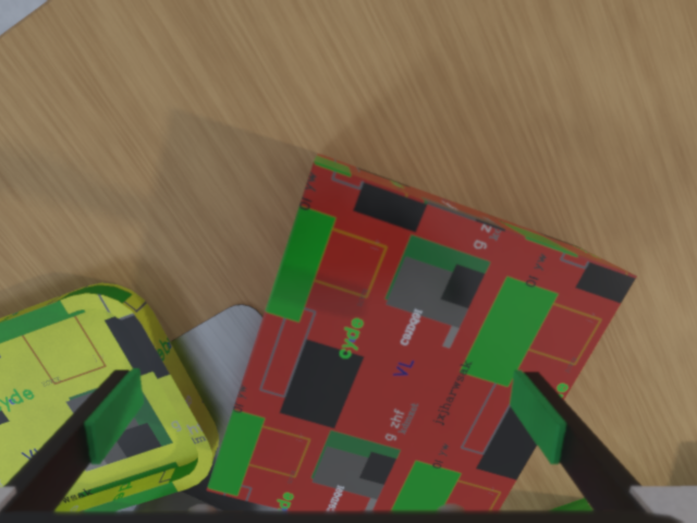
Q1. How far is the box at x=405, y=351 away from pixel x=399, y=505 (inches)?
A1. roughly 3 inches

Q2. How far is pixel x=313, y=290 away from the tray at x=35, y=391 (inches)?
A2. roughly 6 inches

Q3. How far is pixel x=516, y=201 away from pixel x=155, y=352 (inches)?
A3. roughly 7 inches

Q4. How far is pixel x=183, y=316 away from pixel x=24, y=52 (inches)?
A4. roughly 5 inches

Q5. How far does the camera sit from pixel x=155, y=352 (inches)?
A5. The camera is 7 inches from pixel x=155, y=352.

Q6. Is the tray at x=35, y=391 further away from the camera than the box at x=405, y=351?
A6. yes

